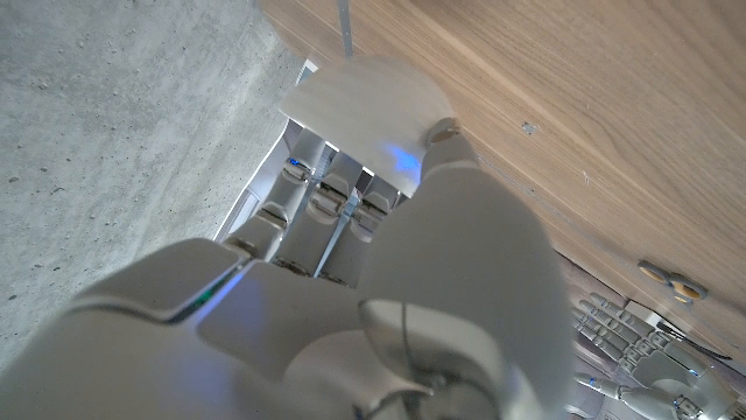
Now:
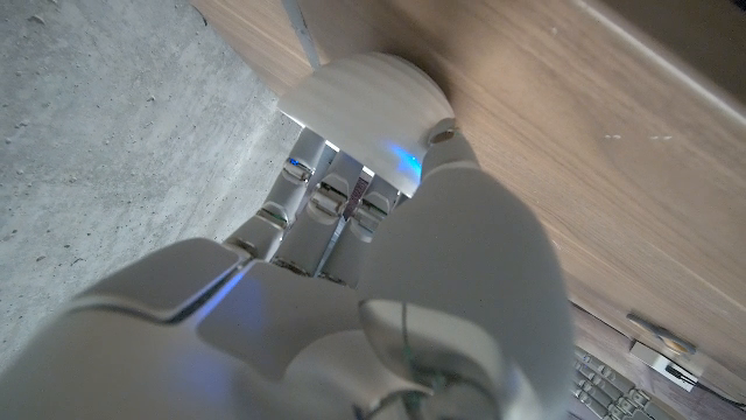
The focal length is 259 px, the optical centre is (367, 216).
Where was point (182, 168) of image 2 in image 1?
[171, 98]
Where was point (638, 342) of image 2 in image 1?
[632, 301]
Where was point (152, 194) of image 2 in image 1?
[138, 124]
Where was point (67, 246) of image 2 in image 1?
[43, 170]
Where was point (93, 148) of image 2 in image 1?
[65, 49]
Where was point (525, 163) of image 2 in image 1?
[595, 33]
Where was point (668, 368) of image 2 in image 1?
[659, 324]
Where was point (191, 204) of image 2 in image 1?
[183, 145]
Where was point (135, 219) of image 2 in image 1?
[121, 152]
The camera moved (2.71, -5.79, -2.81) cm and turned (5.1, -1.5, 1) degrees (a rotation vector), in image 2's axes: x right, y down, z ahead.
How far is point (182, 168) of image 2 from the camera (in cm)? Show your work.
Match in image 1: (171, 98)
Lens distortion: small, but non-square pixels can throw off triangulation
Depth ~ 51.6 cm
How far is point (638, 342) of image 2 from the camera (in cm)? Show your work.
Match in image 1: (632, 301)
Lens distortion: small, but non-square pixels can throw off triangulation
Depth ~ 83.0 cm
